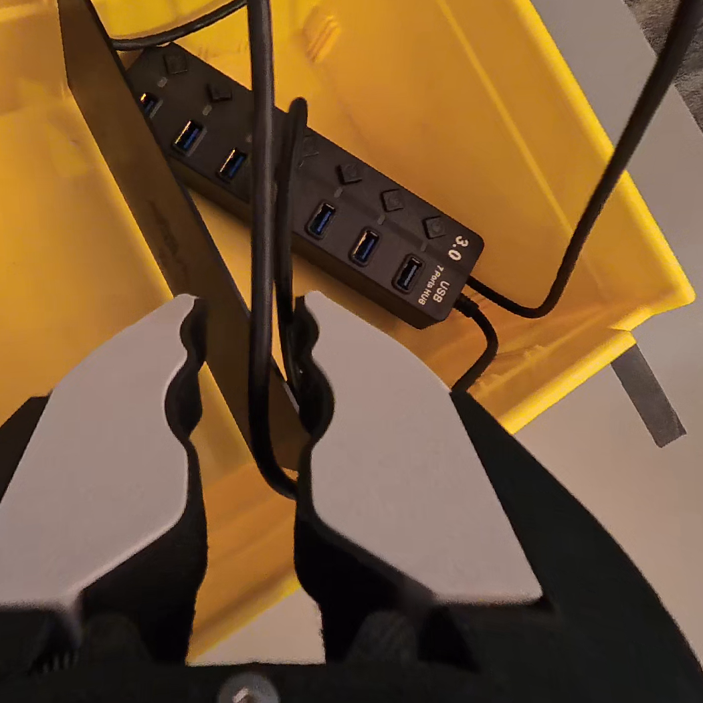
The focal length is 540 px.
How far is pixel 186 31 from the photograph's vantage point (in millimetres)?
215

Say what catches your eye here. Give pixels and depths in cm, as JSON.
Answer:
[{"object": "hub", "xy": [316, 191], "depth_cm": 23.1}, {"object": "bin", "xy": [539, 142], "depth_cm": 22.2}]

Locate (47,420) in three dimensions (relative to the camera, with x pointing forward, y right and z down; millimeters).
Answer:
(82, -51, 11)

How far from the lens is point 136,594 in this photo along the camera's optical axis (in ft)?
0.21

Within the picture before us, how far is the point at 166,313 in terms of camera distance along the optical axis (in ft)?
0.37

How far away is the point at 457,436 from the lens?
91 mm

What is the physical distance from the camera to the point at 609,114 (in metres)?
0.38

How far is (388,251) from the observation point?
23.8 cm

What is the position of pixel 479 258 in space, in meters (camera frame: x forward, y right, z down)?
(0.265, 0.056, -0.045)

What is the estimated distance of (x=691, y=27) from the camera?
13.5 cm

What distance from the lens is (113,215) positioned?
220mm
